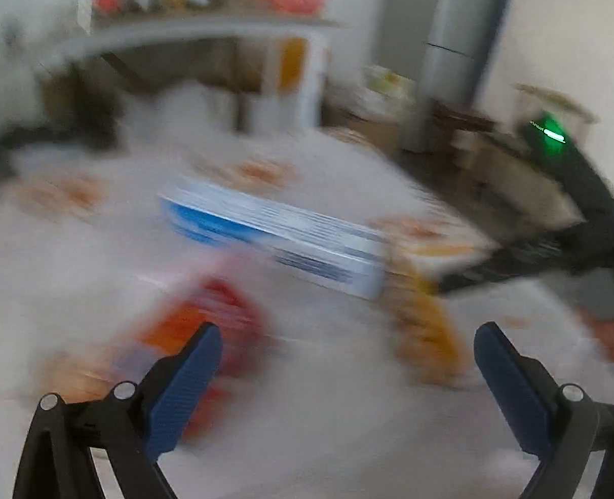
depth of the blue-and-white box at (x=273, y=239) = 0.27 metres
